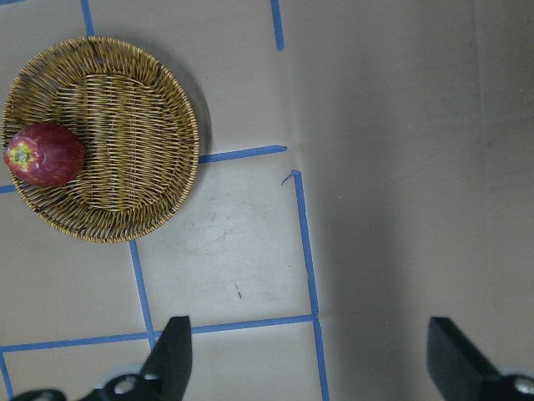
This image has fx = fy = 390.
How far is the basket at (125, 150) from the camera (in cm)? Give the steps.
Physical span ≈ 25.0 cm
Opposite edges: (74, 38), (128, 240)
Span in pixels = √((128 − 74)² + (240 − 38)²) = 209 px
Depth = focal length × physical span / span in pixels = 390 × 25.0 / 209 = 46.7 cm
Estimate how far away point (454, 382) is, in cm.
12.3
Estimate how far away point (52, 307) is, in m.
0.542
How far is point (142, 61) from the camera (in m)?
0.462
